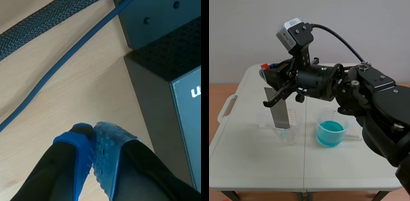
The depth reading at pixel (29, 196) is 6.9cm.
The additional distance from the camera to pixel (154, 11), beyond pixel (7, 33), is 5.6cm.
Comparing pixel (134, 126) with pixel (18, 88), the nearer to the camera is pixel (18, 88).
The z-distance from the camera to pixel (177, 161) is 25.6cm.
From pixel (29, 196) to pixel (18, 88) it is 17.3cm.
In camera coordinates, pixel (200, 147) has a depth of 22.9cm.
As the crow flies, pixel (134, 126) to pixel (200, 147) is 8.1cm.
